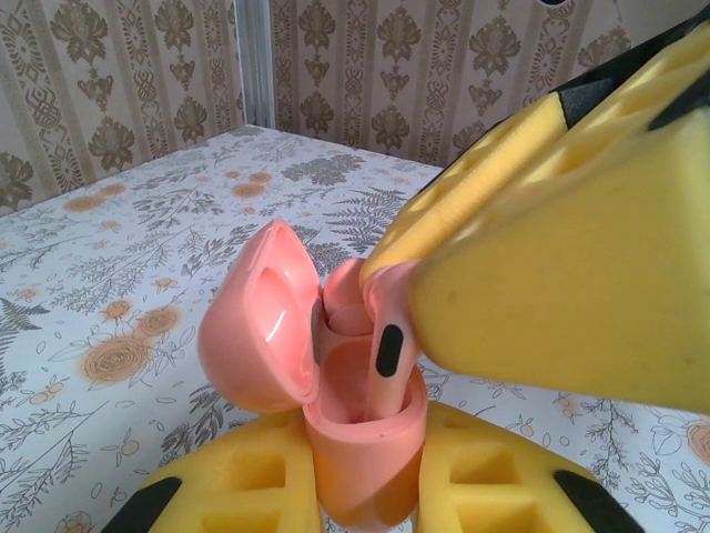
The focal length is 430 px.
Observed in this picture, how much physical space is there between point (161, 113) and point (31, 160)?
19.2cm

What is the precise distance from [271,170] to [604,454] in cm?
49.1

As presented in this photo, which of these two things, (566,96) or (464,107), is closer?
(566,96)

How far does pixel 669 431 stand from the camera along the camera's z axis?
0.275 metres

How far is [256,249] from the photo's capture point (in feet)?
0.278

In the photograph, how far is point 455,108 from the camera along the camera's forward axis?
64.0cm

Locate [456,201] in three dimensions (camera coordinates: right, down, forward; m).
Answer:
(0.020, -0.013, 0.087)

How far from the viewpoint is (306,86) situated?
2.437ft

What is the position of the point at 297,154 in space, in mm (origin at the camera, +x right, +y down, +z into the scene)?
(-91, -167, 642)

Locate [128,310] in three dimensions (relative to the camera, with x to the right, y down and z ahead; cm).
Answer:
(-18.4, 3.4, 34.3)

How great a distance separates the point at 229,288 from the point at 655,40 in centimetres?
10.3

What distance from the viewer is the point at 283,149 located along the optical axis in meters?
0.661

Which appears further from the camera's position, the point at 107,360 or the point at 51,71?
the point at 51,71

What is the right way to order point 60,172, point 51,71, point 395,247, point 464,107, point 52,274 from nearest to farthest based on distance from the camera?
point 395,247, point 52,274, point 51,71, point 60,172, point 464,107

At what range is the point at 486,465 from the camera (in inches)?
2.73

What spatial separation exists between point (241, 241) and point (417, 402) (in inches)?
15.30

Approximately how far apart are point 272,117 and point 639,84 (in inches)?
31.49

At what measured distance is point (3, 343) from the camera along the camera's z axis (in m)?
0.307

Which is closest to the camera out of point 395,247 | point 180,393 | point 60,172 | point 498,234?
point 498,234

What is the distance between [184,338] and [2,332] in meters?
0.133

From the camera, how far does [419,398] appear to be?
0.239ft

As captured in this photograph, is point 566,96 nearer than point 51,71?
Yes

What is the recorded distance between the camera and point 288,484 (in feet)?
0.203
